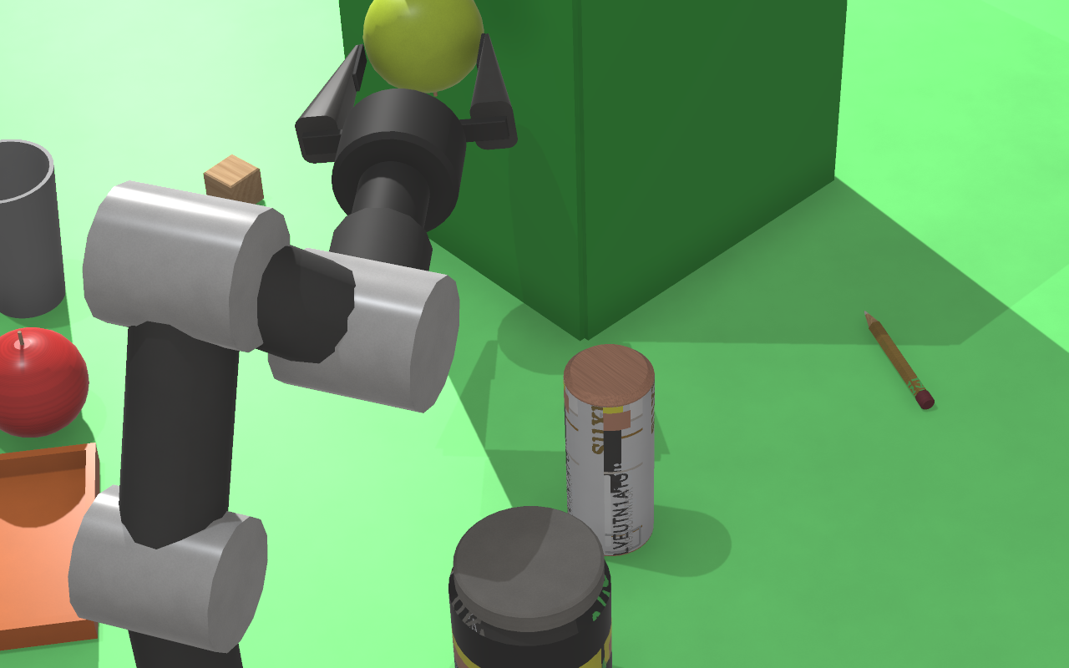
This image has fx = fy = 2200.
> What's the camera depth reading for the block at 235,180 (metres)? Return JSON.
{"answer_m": 1.60}
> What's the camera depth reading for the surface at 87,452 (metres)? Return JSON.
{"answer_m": 1.41}
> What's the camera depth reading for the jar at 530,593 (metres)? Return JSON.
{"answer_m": 1.15}
